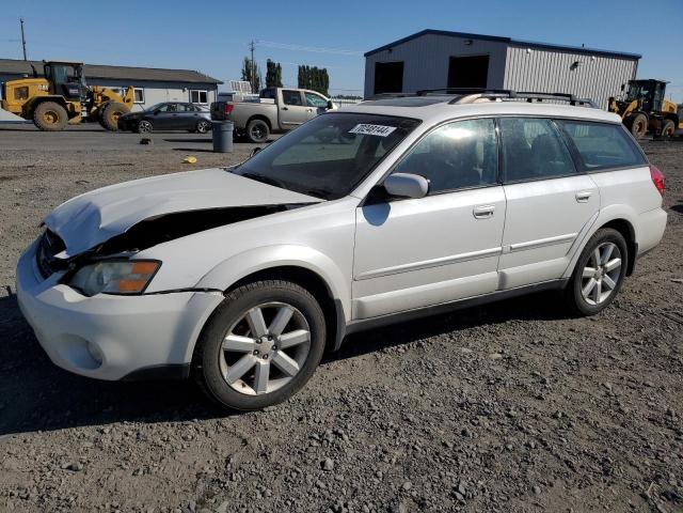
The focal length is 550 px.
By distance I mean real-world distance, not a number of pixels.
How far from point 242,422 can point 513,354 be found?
1.93m

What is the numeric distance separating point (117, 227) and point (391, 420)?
1.72 metres

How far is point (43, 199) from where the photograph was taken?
7.91 meters

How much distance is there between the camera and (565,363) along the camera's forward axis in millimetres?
3639

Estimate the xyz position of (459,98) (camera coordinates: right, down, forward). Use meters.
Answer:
(0.83, -1.10, 3.85)

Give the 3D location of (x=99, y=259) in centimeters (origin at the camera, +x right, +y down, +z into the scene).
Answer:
(-115, 1, 262)

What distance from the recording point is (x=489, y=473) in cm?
252

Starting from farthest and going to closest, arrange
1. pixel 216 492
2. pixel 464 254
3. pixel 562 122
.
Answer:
pixel 562 122
pixel 464 254
pixel 216 492

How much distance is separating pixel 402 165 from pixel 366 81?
28301 millimetres

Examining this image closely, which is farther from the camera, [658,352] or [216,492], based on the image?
[658,352]

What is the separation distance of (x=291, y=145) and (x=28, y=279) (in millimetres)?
2009

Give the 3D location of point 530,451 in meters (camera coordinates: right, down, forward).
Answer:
(0.93, 0.96, 2.70)

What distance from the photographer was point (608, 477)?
2.54 m

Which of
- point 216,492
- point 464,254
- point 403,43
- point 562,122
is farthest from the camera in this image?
point 403,43

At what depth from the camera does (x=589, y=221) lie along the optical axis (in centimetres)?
410

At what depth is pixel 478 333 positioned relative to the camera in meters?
4.05

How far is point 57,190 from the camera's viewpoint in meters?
8.55

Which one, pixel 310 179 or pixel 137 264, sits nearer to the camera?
pixel 137 264

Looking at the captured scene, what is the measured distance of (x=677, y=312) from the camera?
4.55 m

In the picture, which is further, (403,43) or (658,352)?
(403,43)

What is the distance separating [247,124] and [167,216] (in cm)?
1647

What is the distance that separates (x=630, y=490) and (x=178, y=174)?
11.0 ft

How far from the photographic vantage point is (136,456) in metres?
2.56
